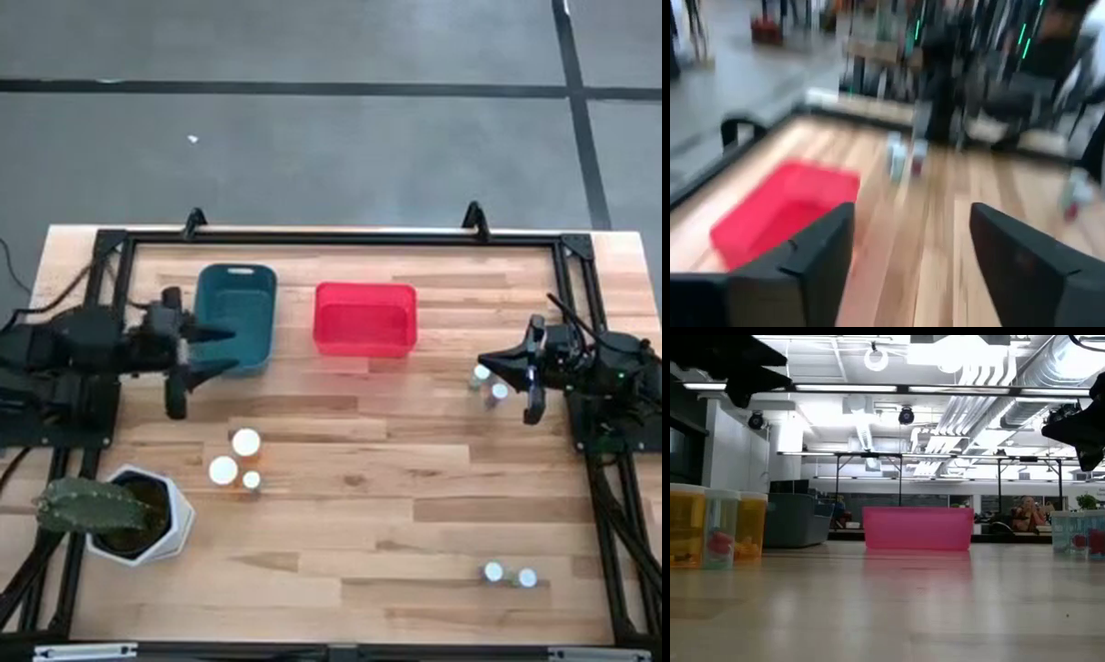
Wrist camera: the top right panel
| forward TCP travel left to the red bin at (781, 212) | 31.7 centimetres. |
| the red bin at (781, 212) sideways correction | 18.6 centimetres left. |
